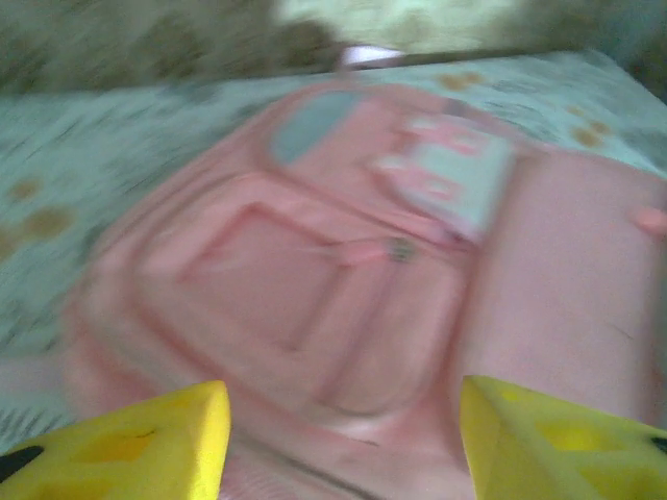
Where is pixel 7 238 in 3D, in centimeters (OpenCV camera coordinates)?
(-23.1, -0.9, 28.2)

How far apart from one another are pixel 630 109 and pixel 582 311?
51.5 centimetres

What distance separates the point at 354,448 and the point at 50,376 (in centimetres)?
19.3

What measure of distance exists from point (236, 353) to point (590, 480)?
0.155 meters

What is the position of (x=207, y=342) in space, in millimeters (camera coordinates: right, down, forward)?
(-61, 43, 191)

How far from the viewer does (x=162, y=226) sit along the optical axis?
230mm

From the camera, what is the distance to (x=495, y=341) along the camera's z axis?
0.636 ft

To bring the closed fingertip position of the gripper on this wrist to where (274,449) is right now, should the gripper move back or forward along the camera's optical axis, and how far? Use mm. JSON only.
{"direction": "forward", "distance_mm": 73}

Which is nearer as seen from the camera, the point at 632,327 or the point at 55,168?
the point at 632,327

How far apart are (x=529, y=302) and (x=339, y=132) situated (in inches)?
6.84

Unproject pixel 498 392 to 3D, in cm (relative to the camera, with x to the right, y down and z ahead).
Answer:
(3.2, 2.8, 8.1)

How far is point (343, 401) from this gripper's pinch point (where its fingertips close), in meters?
0.086

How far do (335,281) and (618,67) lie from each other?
2.293ft

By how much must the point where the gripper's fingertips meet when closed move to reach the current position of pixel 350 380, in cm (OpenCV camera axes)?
(0.4, 2.4, 8.7)

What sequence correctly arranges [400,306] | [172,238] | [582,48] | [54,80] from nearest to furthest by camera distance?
1. [400,306]
2. [172,238]
3. [54,80]
4. [582,48]

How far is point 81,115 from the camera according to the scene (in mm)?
361

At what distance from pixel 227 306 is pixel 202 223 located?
60 mm

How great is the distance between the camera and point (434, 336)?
7.59 inches

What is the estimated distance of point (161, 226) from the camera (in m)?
0.230

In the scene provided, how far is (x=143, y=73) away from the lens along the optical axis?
1.340 feet

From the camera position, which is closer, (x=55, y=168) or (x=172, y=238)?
(x=172, y=238)

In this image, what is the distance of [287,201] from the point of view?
0.250m

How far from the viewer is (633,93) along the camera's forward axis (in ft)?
1.978

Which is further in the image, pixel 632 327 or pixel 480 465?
pixel 632 327

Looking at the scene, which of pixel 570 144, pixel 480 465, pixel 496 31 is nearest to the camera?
pixel 480 465

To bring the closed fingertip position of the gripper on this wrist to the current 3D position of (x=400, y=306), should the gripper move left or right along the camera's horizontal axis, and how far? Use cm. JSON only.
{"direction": "right", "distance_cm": 3.0}

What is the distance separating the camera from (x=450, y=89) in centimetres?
50.6
